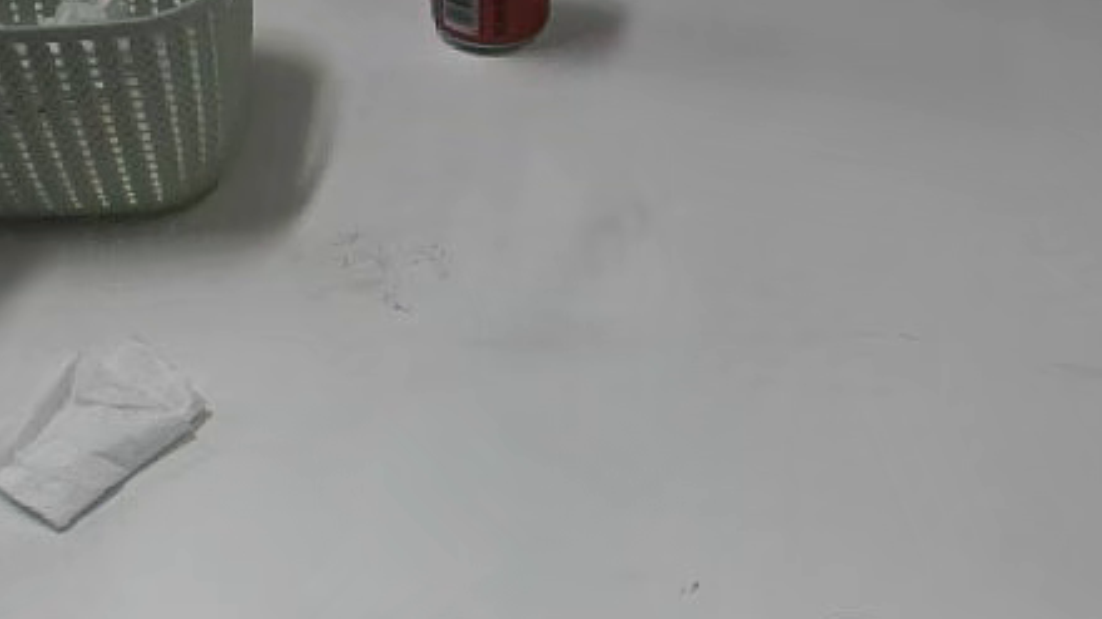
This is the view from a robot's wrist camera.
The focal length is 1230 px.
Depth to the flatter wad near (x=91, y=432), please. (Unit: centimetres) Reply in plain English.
The distance between the lens and the flatter wad near (x=91, y=432) is 40.4 centimetres.

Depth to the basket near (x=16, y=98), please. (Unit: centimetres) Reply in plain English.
The distance between the lens and the basket near (x=16, y=98) is 42.7 centimetres.

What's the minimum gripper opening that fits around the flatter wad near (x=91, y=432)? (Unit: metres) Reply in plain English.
The flatter wad near (x=91, y=432) measures 0.040 metres across.

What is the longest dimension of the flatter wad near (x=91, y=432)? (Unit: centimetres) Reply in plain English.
Along its longest axis, the flatter wad near (x=91, y=432) measures 6.8 centimetres.

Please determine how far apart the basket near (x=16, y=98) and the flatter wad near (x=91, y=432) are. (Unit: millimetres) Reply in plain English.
The distance separating the basket near (x=16, y=98) and the flatter wad near (x=91, y=432) is roughly 123 millimetres.

